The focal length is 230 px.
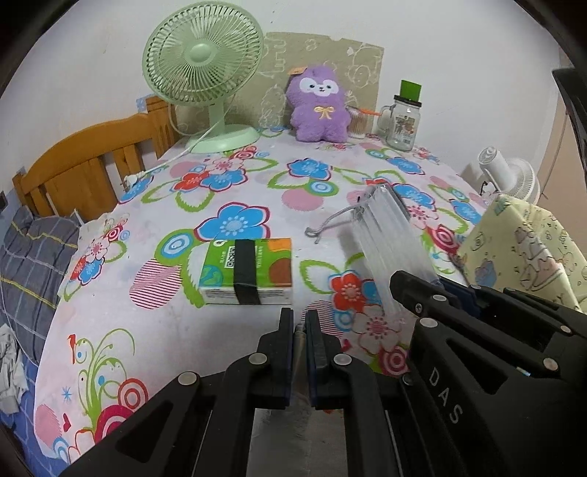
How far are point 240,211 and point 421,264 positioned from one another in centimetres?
21.1

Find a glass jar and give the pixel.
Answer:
(404, 121)

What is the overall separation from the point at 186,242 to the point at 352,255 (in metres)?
0.17

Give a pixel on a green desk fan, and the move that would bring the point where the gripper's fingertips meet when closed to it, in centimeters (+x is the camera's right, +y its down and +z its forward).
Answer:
[202, 84], offset (-16.1, -33.0, 14.9)

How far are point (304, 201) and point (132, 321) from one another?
23.7cm

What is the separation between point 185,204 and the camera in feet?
0.90

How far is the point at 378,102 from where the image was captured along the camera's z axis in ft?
1.68

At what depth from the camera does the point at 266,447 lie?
0.10 metres

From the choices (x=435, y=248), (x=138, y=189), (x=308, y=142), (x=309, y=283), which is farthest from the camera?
(x=308, y=142)

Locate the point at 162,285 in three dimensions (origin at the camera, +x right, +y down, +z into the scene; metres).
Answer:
(-0.123, 0.026, 0.181)

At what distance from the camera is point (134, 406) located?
4.12 inches

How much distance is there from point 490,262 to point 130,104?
0.84 meters

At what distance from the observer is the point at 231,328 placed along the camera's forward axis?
161 mm

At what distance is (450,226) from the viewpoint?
26.7cm

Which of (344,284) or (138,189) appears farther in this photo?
(138,189)

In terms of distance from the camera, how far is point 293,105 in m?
0.44

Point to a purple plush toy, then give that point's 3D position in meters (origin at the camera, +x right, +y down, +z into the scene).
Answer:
(319, 106), at (0.052, -0.328, 0.416)

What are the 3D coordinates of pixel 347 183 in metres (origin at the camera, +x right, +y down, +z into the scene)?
(0.078, -0.111, 0.325)

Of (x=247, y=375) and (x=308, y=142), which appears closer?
(x=247, y=375)

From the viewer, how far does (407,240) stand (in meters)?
0.12
